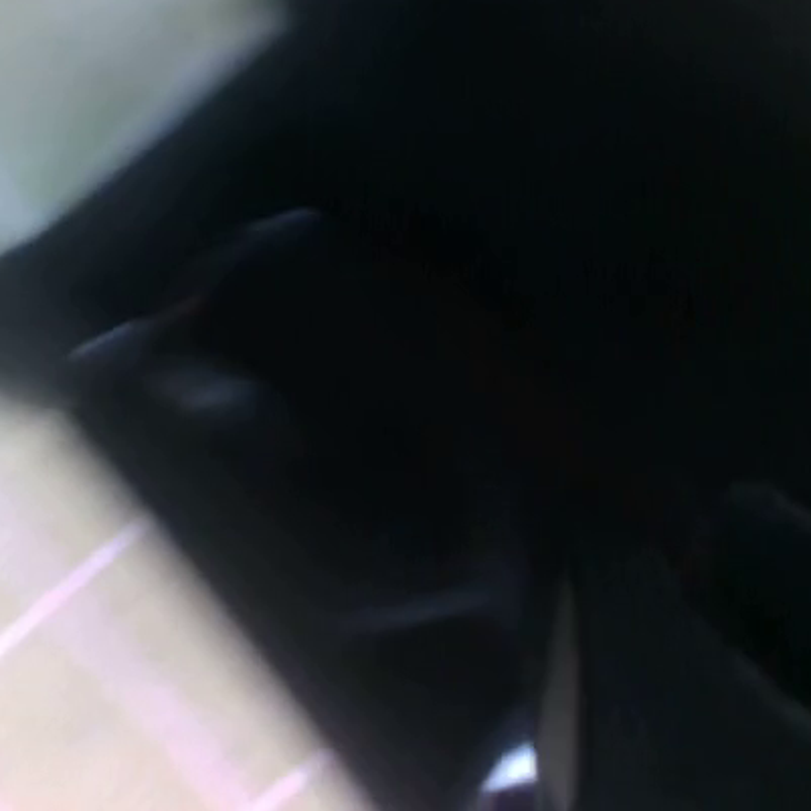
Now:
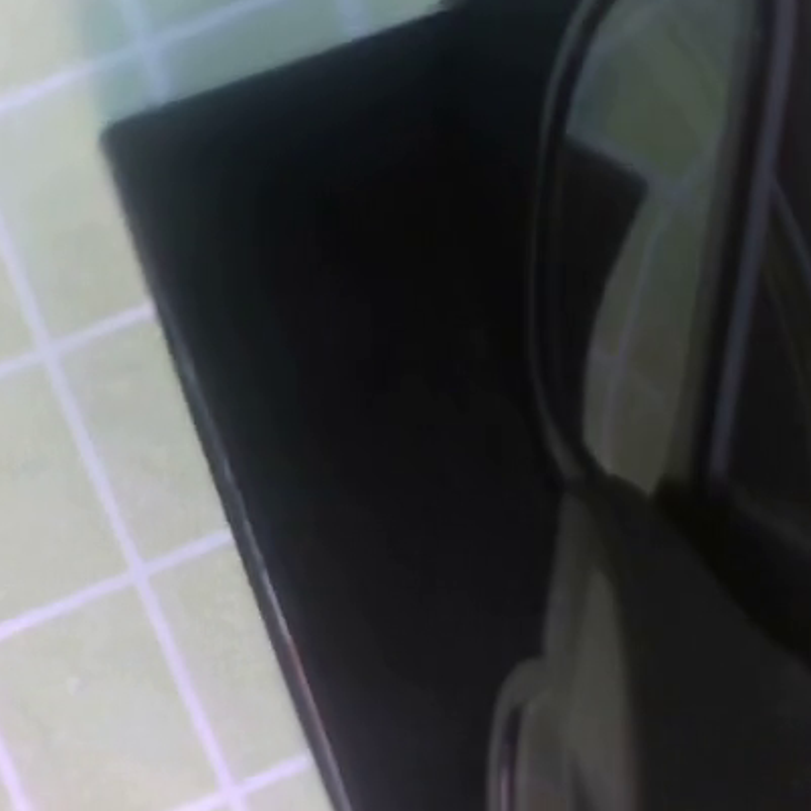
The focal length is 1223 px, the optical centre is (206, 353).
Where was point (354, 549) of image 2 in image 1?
[470, 738]
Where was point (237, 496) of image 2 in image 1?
[313, 710]
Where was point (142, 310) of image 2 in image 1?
[139, 524]
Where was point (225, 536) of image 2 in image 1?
[322, 757]
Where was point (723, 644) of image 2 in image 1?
on the gripper
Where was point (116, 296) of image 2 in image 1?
[105, 517]
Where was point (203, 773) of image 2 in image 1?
out of view
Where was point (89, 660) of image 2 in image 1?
out of view
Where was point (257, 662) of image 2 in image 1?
out of view
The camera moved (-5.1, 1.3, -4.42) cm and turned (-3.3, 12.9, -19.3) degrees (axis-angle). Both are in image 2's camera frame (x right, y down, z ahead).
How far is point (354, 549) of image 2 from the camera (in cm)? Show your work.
In image 1: (470, 738)
Lens distortion: small
Without the rotation = (470, 738) rotated by (3.3, -12.9, 19.3) degrees = (68, 677)
Disparity in x = 68 - 354 = -286 px
Pixels from centre = 68 - 206 = -138 px
Depth = (focal length · move right - pixels from centre · move ahead) / disparity = (1223 · (-5.1) - (-138) · (-4.42)) / (-286) = (-6237.3 - 609.96) / (-286) = -6847.26 / (-286) = 23.9 cm
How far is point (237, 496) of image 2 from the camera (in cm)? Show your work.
In image 1: (313, 710)
Lens distortion: small
Without the rotation = (313, 710) rotated by (3.3, -12.9, 19.3) degrees = (-71, 610)
Disparity in x = -71 - 237 = -308 px
Pixels from centre = -71 - 206 = -277 px
Depth = (focal length · move right - pixels from centre · move ahead) / disparity = (1223 · (-5.1) - (-277) · (-4.42)) / (-308) = (-6237.3 - 1224.34) / (-308) = -7461.64 / (-308) = 24.2 cm
